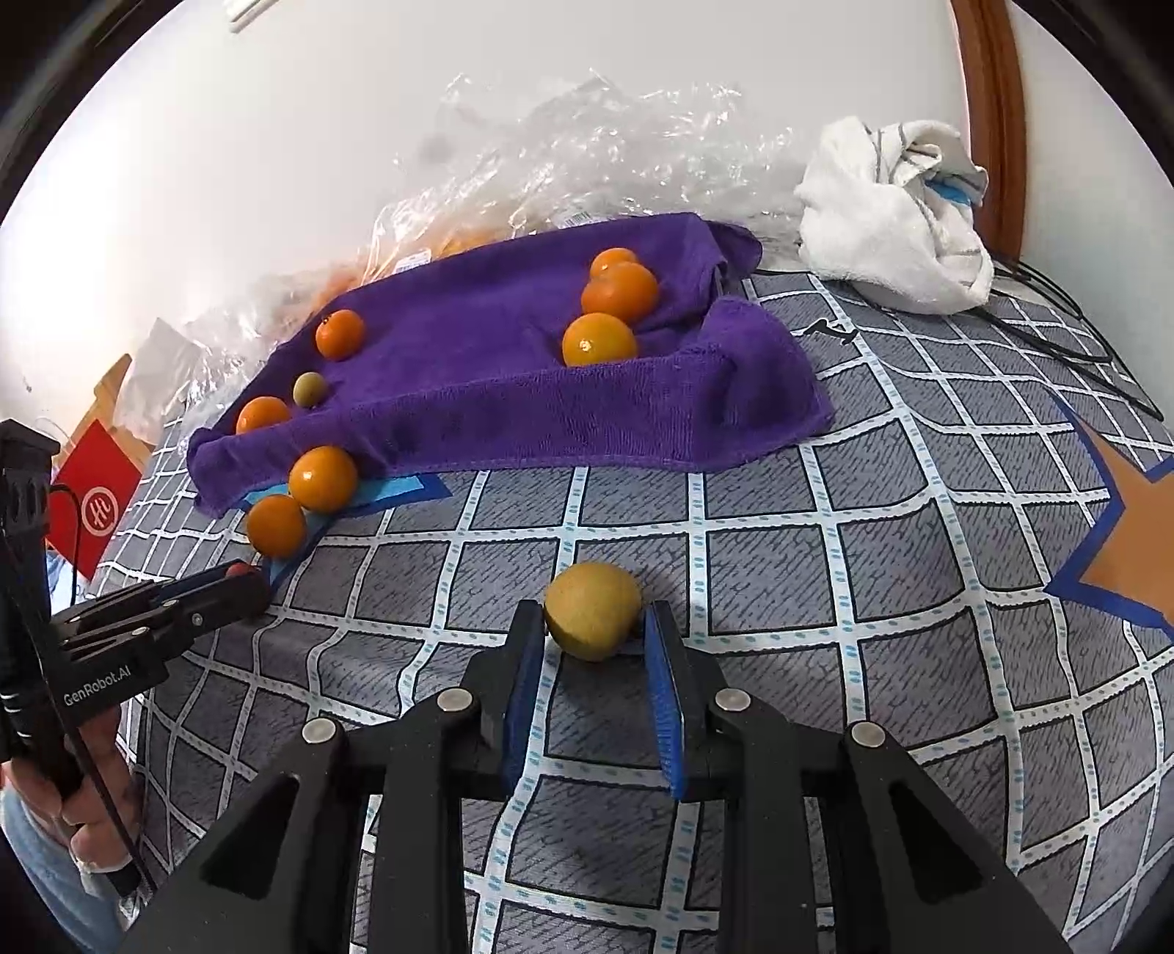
Determine whether the yellow fruit at pixel 593,601 is wider than 1 centimetre.
Answer:
Yes.
Which has the lower depth value, the yellow fruit at pixel 593,601 or the purple towel at pixel 731,402?
Answer:
The yellow fruit.
Measure the straight-line distance from the purple towel at pixel 731,402 to the grey grid-patterned bedspread at pixel 870,571. Answer in centimeters. Write numbers in words.
Answer:
Seven centimetres.
Camera distance of the grey grid-patterned bedspread at pixel 870,571? Answer in centimeters. Write numbers in words.
Answer:
Twelve centimetres.
